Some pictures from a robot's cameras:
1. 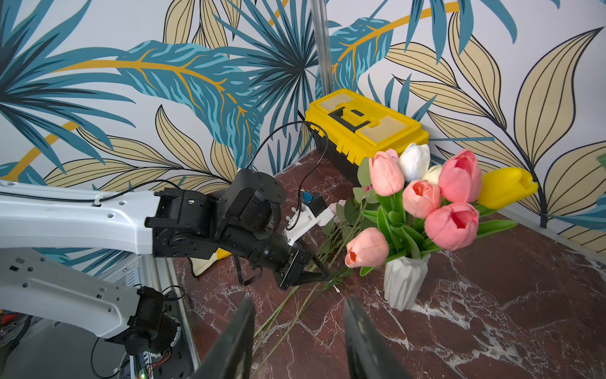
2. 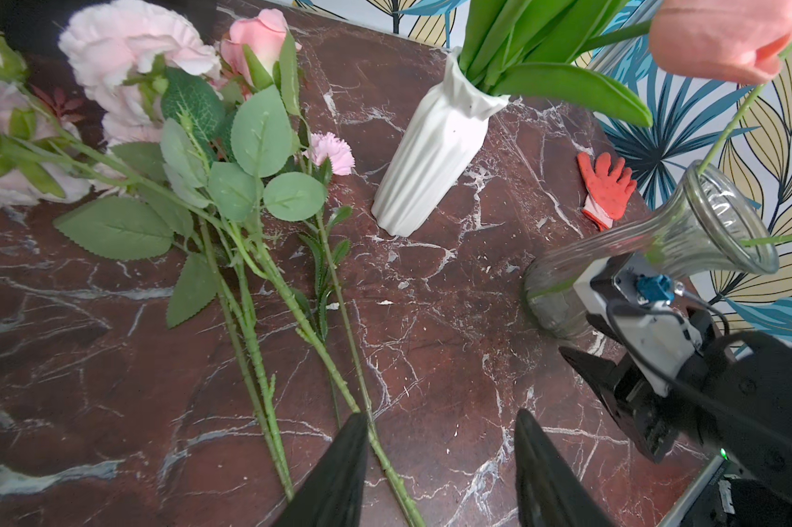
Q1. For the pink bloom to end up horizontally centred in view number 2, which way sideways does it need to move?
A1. left

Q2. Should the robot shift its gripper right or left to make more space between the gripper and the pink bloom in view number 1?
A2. left

